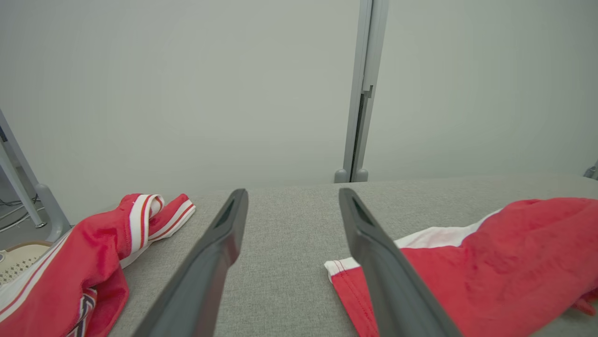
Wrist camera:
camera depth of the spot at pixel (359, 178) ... 79.4 cm
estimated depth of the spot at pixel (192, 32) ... 54.7 cm
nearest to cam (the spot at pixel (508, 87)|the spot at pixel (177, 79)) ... The spot at pixel (177, 79)
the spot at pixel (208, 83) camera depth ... 60.6 cm
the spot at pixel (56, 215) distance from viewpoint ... 72.1 cm
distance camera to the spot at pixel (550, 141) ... 78.7 cm
